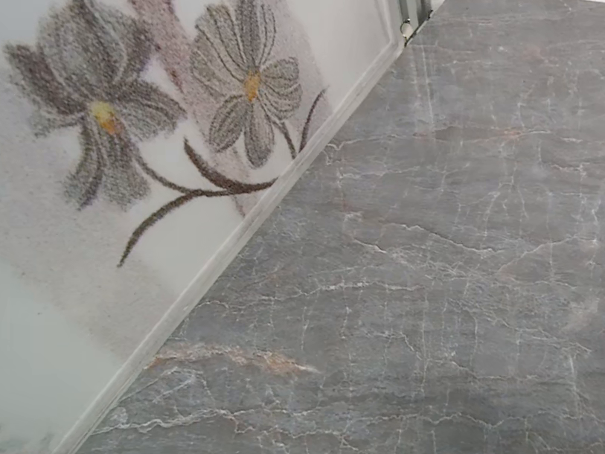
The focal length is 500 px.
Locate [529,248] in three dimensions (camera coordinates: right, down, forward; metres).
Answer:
(0.128, 0.010, 0.263)

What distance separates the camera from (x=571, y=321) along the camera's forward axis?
226mm

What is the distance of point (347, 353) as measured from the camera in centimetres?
26.1

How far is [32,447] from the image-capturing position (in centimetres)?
31.5

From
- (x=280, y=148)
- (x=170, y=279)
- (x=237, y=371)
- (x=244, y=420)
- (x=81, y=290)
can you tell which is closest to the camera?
(x=244, y=420)

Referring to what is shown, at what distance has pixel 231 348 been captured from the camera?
290mm

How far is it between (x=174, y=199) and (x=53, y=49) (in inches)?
3.73

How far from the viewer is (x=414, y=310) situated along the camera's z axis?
10.37 inches

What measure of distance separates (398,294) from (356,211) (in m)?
0.071

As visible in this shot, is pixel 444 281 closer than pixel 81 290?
Yes

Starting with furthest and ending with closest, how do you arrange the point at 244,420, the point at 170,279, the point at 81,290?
the point at 170,279 > the point at 81,290 > the point at 244,420

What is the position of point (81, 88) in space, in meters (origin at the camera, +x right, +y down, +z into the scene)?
(-0.105, -0.063, 0.307)

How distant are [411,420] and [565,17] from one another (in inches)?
13.87

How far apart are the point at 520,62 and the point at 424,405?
0.277 meters

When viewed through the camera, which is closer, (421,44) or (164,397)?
(164,397)

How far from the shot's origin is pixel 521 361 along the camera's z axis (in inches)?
8.78

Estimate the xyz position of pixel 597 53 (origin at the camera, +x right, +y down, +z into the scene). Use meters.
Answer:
(0.227, -0.129, 0.357)

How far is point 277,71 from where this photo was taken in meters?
0.402

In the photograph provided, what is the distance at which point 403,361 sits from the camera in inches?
9.68

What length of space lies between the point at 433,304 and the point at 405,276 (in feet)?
0.083

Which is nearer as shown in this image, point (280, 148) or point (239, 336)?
point (239, 336)

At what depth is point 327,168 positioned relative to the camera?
14.33 inches

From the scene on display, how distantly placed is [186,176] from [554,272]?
0.239 metres
